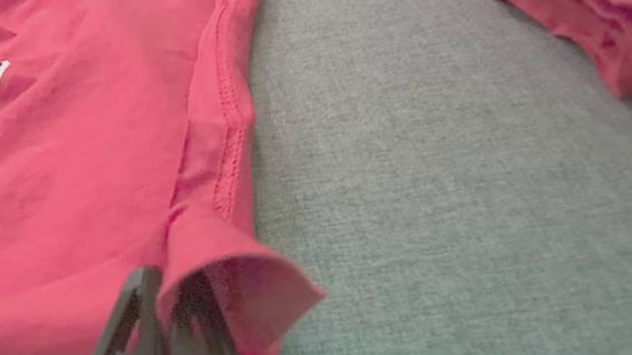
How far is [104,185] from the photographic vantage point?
16.6 centimetres

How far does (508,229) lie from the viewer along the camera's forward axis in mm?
166

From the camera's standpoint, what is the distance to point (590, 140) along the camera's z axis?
0.19 metres

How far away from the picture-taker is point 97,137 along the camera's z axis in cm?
18.1

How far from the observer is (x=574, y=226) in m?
0.17

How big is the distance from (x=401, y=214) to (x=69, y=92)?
0.12 metres

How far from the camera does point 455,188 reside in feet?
0.58

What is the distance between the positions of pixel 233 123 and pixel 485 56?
96 millimetres

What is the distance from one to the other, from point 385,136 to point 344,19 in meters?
0.08

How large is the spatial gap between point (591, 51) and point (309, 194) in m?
0.11

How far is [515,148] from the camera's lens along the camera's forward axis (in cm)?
18.7

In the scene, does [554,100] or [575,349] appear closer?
[575,349]

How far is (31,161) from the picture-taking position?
0.18 metres

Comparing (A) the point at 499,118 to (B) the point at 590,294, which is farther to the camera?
(A) the point at 499,118

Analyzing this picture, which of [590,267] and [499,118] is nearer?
[590,267]

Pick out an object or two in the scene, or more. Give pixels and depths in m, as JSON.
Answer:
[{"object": "seat", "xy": [493, 186], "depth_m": 0.176}]

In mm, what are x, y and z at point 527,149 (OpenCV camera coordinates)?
(59, -7, 187)

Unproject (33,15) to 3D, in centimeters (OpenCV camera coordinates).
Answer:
(-14.0, -8.4, 26.7)
